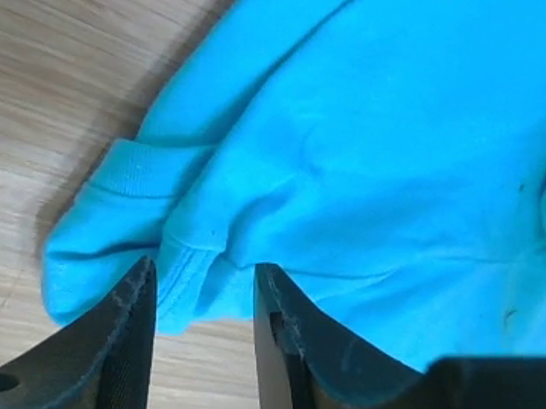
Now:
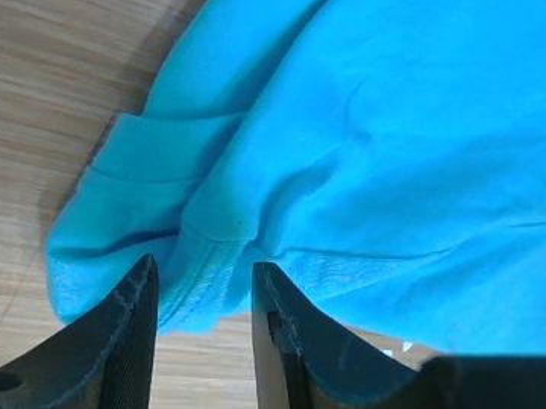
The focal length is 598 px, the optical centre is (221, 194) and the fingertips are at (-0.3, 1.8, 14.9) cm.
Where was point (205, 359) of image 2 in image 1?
[168, 369]
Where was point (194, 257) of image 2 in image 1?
[173, 263]
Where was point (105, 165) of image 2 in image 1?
[101, 181]
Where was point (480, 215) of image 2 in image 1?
[411, 246]
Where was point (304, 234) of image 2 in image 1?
[264, 251]
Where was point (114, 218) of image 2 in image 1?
[105, 227]
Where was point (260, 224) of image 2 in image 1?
[228, 239]
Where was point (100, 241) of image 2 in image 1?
[92, 247]
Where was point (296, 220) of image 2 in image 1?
[257, 238]
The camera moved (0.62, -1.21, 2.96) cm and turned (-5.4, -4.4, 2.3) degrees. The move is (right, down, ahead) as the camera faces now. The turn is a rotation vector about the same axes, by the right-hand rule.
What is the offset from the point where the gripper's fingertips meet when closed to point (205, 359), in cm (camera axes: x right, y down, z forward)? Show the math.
Same point in image 1: (168, 369)
Lens distortion: small
With the camera's turn undone = (168, 369) rotated by (5.4, 4.4, -2.3) degrees = (221, 310)
Parallax in y = 310 − 359 = -49 px
Pixels from centre = 310 − 194 = 116 px
Depth = (focal length × move down − pixels from centre × move ahead) / parallax = (598 × (-1.21) − 116 × 2.96) / (-49) = (-723.58 − 343.36) / (-49) = -1066.94 / (-49) = 21.8 cm
Right of the camera = (x − centre x) × depth / focal length = (205 − 221) × 21.8 / 598 = -0.6 cm
Down from the camera = (y − centre y) × depth / focal length = (359 − 194) × 21.8 / 598 = 6.0 cm
Offset = (right, down, depth) − fingertips = (-0.6, 6.0, 21.8) − (-0.3, 1.8, 14.9) = (-0.3, 4.2, 6.9) cm
Is that point where the fingertips would close? no
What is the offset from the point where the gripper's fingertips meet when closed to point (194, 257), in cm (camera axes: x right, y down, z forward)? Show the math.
Same point in image 1: (173, 263)
Lens distortion: small
With the camera's turn undone = (173, 263) rotated by (5.4, 4.4, -2.3) degrees = (221, 207)
Parallax in y = 207 − 257 = -50 px
Pixels from centre = 207 − 194 = 13 px
Depth = (focal length × move down − pixels from centre × move ahead) / parallax = (598 × (-1.21) − 13 × 2.96) / (-50) = (-723.58 − 38.48) / (-50) = -762.06 / (-50) = 15.2 cm
Right of the camera = (x − centre x) × depth / focal length = (194 − 221) × 15.2 / 598 = -0.7 cm
Down from the camera = (y − centre y) × depth / focal length = (257 − 194) × 15.2 / 598 = 1.6 cm
Offset = (right, down, depth) − fingertips = (-0.7, 1.6, 15.2) − (-0.3, 1.8, 14.9) = (-0.4, -0.2, 0.3) cm
Is that point where the fingertips would close? yes
